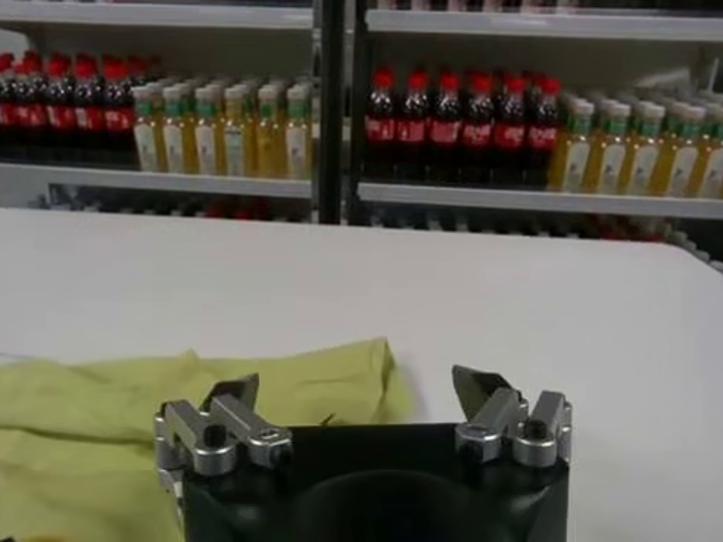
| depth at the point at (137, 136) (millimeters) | 1119 |
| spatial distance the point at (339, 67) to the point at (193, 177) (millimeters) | 430 |
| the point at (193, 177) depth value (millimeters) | 1129 |
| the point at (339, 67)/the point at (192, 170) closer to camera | point at (339, 67) |
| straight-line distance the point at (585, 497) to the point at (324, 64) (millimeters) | 864 |
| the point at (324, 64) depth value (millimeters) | 935 |
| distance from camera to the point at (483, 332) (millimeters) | 434 |
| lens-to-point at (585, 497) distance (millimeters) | 278 |
